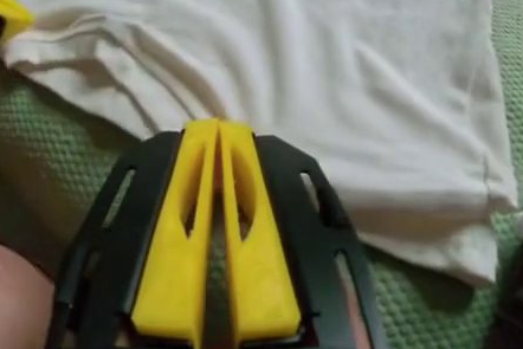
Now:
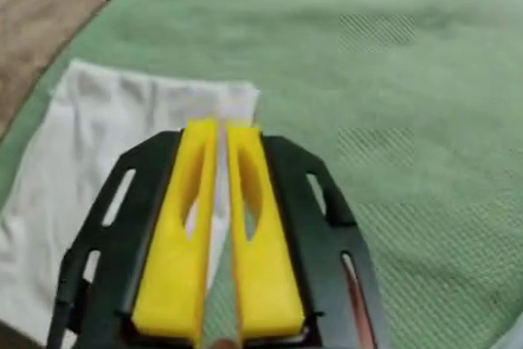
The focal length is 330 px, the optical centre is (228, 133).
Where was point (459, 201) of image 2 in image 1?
[489, 32]
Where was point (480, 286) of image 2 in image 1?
[521, 118]
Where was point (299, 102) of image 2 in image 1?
out of view
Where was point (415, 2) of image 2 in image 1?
out of view
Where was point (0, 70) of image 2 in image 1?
out of view
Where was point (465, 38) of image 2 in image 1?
out of view
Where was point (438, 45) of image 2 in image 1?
out of view
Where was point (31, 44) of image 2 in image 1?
out of view
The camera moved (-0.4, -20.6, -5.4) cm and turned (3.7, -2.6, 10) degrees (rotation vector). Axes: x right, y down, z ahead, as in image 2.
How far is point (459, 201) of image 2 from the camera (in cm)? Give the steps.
Match in image 1: (489, 32)
Lens distortion: too large to triangulate
Depth by eye ≈ 31.2 cm
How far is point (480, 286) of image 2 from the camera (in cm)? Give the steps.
Match in image 1: (521, 118)
Lens distortion: too large to triangulate
Depth by eye ≈ 26.6 cm
